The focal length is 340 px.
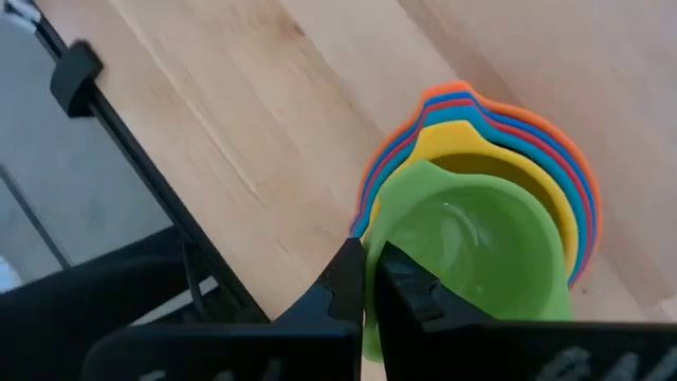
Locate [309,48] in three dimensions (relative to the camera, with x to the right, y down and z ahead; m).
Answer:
(-0.015, -0.080, 0.189)

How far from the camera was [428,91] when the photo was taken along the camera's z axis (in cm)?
17.1

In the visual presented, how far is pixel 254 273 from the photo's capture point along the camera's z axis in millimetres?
242

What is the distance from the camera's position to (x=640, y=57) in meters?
0.137

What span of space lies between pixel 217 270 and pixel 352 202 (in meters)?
0.124

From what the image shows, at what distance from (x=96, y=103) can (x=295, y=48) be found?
7.05 inches

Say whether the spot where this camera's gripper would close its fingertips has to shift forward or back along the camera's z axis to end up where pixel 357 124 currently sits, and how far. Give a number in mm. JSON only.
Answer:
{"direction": "forward", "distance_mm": 79}

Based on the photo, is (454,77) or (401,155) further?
(454,77)

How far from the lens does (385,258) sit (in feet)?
0.288

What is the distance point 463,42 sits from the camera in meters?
0.160

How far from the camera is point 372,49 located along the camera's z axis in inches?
6.93

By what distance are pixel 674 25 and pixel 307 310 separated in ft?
0.573

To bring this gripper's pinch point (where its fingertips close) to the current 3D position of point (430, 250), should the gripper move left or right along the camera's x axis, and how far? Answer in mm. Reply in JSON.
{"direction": "right", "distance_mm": 23}

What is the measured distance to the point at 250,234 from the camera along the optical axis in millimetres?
236

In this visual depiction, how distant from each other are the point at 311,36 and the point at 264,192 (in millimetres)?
98

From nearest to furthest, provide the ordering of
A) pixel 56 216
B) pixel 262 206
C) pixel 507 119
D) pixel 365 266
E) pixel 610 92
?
pixel 365 266 < pixel 507 119 < pixel 610 92 < pixel 262 206 < pixel 56 216

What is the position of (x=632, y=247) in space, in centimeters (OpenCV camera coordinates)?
(13.4, 2.5, 15.4)

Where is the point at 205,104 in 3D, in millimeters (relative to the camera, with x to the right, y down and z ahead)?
(-85, -58, 224)

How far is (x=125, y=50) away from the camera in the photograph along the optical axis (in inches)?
9.46

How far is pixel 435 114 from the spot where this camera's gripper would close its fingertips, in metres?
0.048

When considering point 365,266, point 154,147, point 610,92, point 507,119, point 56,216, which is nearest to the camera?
point 365,266

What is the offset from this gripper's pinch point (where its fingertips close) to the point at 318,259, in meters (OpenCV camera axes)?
(-0.021, 0.024, 0.110)

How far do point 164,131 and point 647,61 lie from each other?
270mm

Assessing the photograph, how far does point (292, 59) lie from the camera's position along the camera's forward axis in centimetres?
19.4

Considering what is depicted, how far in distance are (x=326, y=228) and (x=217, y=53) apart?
0.418 ft

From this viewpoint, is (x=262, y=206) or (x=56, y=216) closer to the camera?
(x=262, y=206)

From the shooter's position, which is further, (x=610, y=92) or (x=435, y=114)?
(x=610, y=92)
